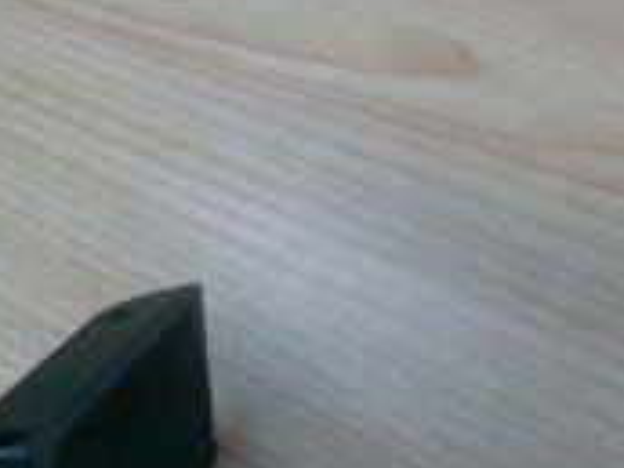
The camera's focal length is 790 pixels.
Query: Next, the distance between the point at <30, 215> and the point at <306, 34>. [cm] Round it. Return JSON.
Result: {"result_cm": 5}
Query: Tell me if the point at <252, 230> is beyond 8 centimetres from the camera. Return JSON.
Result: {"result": true}
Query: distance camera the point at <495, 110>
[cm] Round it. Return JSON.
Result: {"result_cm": 13}
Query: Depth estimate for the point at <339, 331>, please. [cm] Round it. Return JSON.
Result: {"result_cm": 11}
